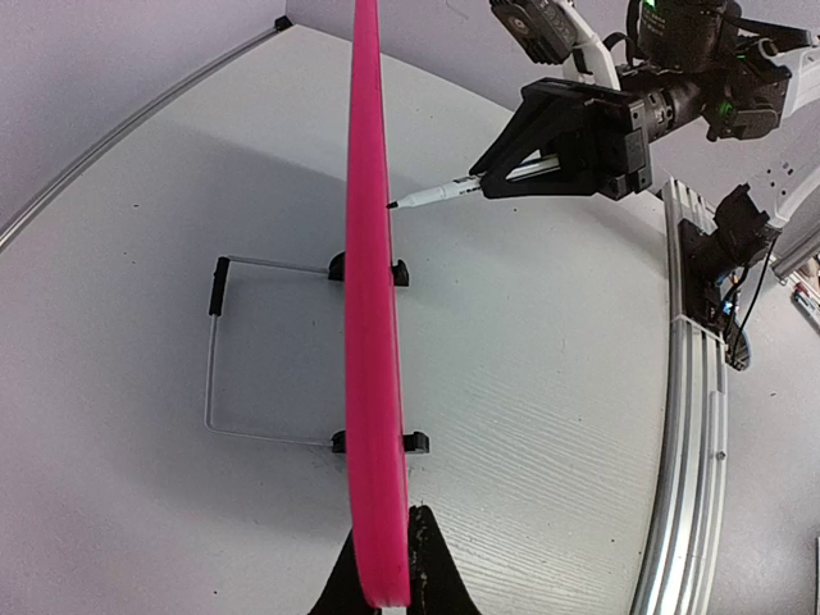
Check: the white marker at column 468, row 185 lies to the left of the end effector? (Y/N)
=> N
tcp to the white marker at column 468, row 185 along the approach axis, how far
=> 0.196m
For the hand to aim right at the white marker at column 468, row 185, up or down according to its camera?
=> up
